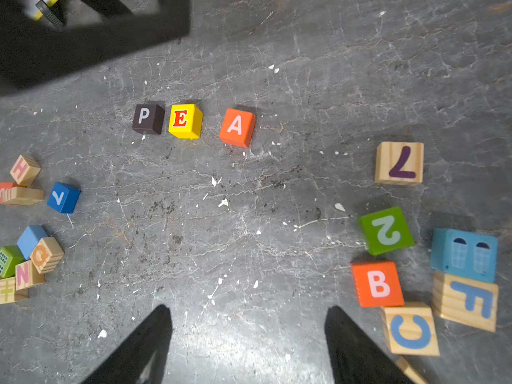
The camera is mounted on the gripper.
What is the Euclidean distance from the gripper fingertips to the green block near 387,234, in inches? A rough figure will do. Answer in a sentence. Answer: The straight-line distance between the gripper tips and the green block near 387,234 is 5 inches.
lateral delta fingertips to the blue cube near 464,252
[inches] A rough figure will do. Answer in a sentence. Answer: The side-to-side move that centers the gripper on the blue cube near 464,252 is 6 inches right.
